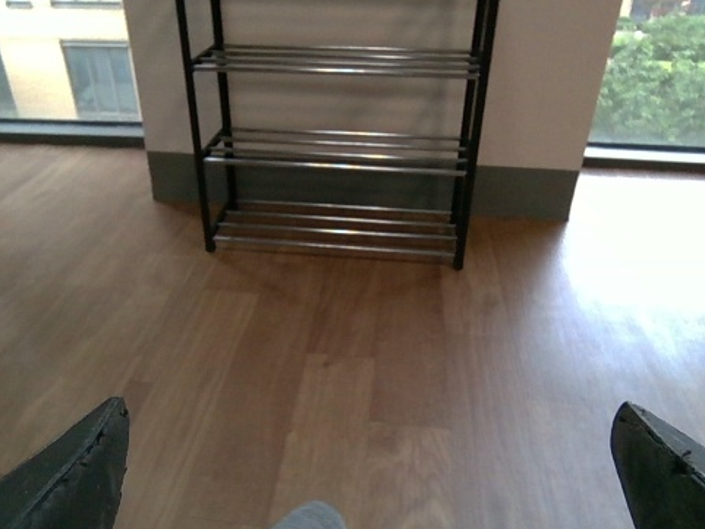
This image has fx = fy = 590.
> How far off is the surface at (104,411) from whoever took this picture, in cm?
8.9cm or so.
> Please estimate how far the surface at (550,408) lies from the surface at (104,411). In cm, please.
About 80.9cm, straight-line.
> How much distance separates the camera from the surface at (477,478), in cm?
The surface at (477,478) sits about 70.4cm away.
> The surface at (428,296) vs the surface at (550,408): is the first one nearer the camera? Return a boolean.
False
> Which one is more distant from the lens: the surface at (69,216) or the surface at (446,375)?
The surface at (69,216), it's more distant.
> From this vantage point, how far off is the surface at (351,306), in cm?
101.4cm, roughly.
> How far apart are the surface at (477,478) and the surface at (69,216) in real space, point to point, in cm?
Just about 103.5cm.
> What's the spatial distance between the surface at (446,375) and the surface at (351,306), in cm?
22.5cm
